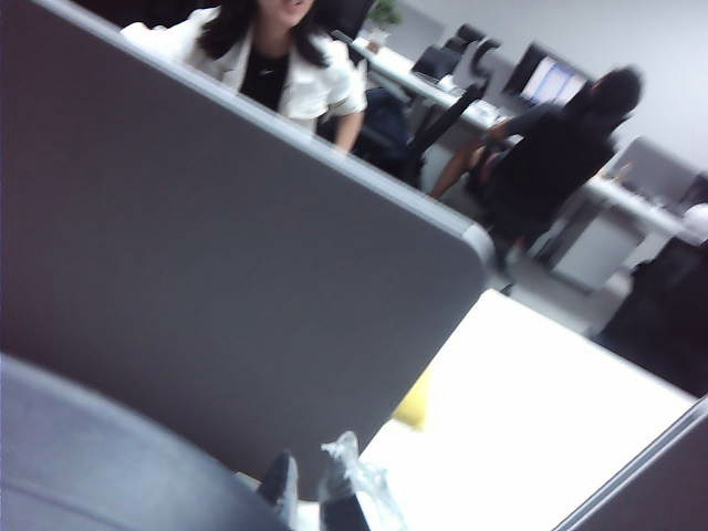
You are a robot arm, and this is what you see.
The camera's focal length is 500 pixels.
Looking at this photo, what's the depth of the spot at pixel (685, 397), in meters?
1.182 meters

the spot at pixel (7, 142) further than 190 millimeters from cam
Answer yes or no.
yes

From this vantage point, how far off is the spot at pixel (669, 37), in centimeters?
316.8 centimeters

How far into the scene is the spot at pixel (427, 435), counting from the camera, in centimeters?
69.0 centimeters

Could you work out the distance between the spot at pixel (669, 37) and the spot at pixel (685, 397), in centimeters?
289.7 centimeters

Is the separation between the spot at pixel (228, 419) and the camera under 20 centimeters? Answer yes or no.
no

